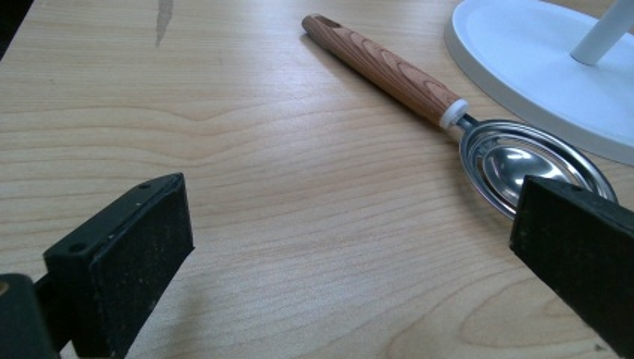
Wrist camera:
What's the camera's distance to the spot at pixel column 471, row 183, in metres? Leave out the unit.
0.159

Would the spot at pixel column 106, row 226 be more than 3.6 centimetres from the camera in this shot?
yep

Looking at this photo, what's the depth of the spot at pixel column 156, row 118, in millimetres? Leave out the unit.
152

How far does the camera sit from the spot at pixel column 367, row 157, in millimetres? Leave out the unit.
159

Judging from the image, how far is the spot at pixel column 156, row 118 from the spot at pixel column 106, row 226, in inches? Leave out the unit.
4.2

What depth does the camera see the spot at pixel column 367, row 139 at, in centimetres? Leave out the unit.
16.6

